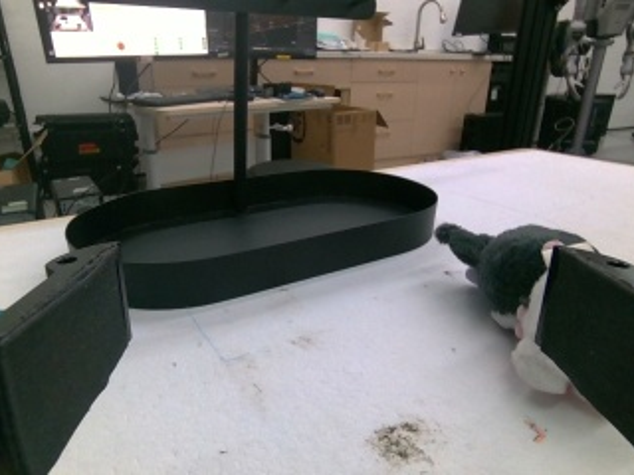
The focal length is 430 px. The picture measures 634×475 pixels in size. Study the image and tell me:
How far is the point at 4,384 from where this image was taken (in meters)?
0.050

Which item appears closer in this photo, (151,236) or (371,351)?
(371,351)

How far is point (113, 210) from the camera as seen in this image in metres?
0.334

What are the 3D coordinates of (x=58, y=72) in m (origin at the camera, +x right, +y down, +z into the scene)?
(-1.631, -1.043, 2.594)

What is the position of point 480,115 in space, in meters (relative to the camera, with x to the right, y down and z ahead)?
(1.041, -0.781, 2.822)

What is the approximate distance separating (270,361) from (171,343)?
0.053 m

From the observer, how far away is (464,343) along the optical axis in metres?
0.228

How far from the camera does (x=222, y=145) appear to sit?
2.164 meters

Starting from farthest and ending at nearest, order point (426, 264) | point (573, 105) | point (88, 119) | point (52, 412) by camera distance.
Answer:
point (573, 105), point (88, 119), point (426, 264), point (52, 412)

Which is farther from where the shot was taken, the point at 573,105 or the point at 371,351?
the point at 573,105

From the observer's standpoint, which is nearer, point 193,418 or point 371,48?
point 193,418

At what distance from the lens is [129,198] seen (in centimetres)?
34.6

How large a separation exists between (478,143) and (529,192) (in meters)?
2.556

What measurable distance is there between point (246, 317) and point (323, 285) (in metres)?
0.061

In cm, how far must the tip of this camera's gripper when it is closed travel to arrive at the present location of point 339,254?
18.3

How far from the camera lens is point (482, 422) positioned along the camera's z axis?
177 millimetres

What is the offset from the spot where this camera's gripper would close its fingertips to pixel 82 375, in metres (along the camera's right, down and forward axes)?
(-0.041, 0.015, -0.045)

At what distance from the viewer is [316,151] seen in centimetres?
220.9

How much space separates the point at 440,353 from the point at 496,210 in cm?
27.6

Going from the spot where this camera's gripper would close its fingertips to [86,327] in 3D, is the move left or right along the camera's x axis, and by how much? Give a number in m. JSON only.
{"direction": "left", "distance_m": 0.041}

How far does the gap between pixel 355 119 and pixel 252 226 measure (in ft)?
6.133

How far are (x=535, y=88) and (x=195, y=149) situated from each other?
5.463ft

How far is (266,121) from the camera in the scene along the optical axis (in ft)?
6.304

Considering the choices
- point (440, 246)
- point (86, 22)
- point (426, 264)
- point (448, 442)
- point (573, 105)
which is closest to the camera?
point (448, 442)

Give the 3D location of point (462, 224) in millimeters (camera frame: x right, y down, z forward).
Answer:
(133, -12, 405)

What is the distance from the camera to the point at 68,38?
4.627 ft

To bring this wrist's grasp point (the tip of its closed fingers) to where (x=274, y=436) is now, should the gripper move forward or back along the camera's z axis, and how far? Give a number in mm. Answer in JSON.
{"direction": "forward", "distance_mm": 50}
